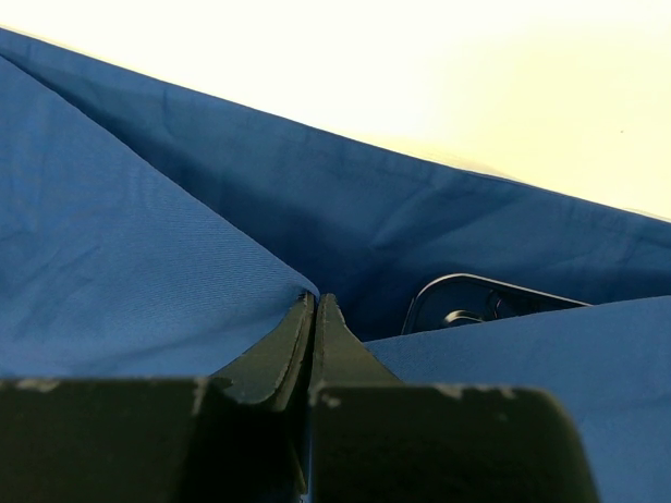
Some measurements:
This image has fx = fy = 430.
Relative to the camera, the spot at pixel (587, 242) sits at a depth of 29.1 centimetres.
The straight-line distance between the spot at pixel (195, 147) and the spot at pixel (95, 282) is 10.9 centimetres.
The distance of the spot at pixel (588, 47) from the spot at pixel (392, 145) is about 14.0 centimetres.
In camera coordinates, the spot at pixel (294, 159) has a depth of 29.1 centimetres.
